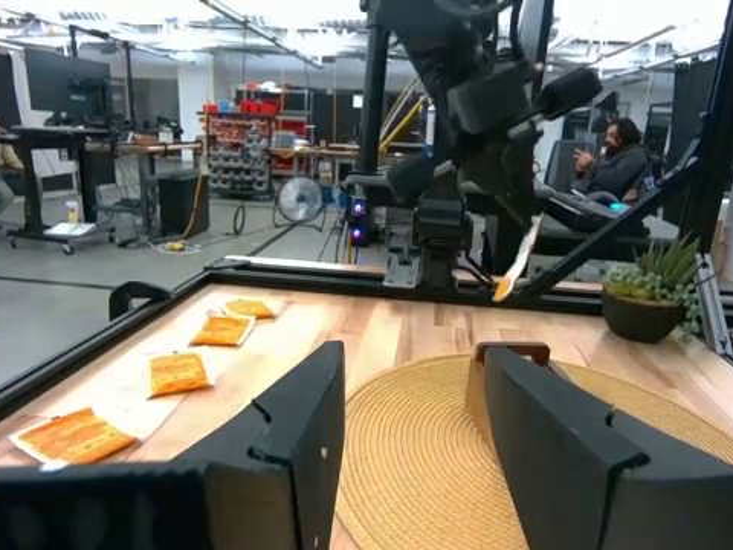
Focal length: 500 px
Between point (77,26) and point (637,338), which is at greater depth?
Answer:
Point (77,26)
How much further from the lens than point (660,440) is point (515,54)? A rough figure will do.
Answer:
~30 cm
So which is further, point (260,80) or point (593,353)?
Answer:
Point (260,80)
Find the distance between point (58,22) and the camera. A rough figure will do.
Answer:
~447 cm
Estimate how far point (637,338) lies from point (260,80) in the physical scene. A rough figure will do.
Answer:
~483 cm
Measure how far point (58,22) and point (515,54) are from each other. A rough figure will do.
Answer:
~544 cm
